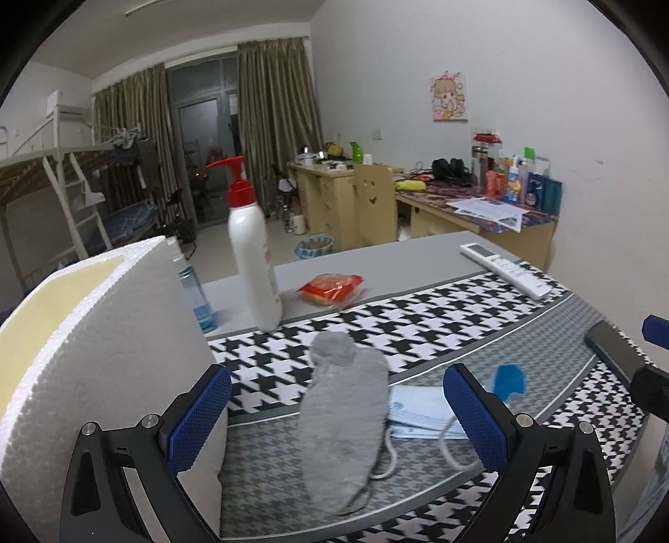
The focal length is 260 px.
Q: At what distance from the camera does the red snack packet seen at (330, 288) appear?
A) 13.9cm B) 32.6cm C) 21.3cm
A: B) 32.6cm
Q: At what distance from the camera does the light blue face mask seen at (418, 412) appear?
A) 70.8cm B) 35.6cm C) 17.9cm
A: C) 17.9cm
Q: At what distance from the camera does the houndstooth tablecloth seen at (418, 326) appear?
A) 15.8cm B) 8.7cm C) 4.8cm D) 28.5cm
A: D) 28.5cm
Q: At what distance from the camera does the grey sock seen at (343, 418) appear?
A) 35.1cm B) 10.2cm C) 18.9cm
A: C) 18.9cm
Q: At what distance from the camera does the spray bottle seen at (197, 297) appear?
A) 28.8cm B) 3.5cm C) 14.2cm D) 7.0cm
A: A) 28.8cm
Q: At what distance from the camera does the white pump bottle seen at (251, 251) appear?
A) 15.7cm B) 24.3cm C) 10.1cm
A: B) 24.3cm
